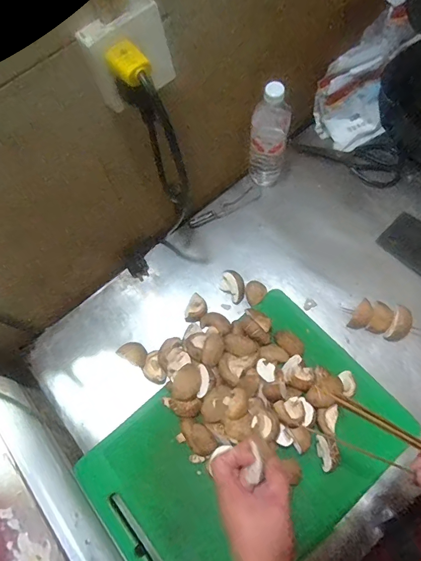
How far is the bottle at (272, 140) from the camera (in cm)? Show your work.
Endpoints: (277, 80), (260, 186)
True size ~ 19.9 cm
Size in pixels = sqrt((277 - 260)**2 + (186 - 80)**2) = 107 px
Focal length ~ 390 px
Distance from the camera = focal length * true size / size in pixels = 390 * 19.9 / 107 = 72.5 cm
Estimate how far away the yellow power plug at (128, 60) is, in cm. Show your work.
Endpoints: (107, 50), (140, 84)
True size ~ 5.1 cm
Size in pixels = sqrt((140 - 107)**2 + (84 - 50)**2) = 47 px
Distance from the camera = focal length * true size / size in pixels = 390 * 5.1 / 47 = 42.3 cm
